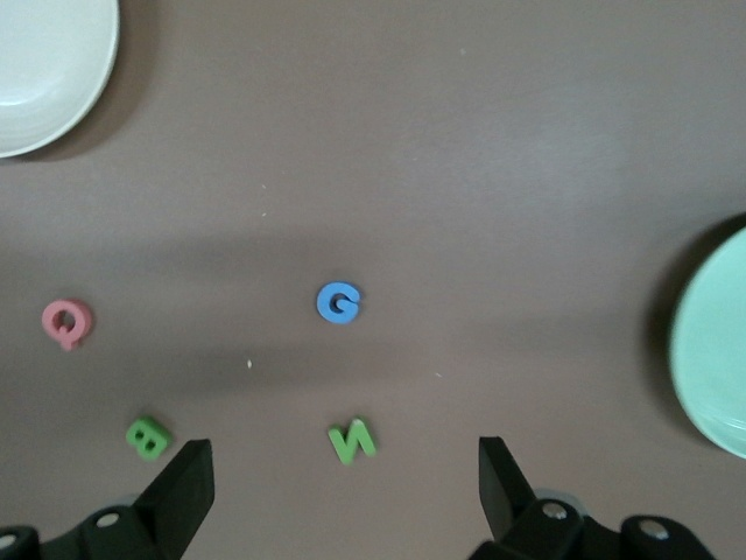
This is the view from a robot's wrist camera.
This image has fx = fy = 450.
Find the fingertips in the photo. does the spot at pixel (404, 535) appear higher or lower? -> Lower
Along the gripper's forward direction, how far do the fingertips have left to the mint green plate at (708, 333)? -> Roughly 18.1cm
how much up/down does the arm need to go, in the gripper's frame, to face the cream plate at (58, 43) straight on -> Up: 20.8cm
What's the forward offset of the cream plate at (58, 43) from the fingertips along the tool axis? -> Roughly 17.7cm
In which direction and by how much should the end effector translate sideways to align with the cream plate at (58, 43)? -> Left: 21.0cm
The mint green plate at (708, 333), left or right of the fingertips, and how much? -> Right: 27.0cm
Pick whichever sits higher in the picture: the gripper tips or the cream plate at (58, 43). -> The cream plate at (58, 43)
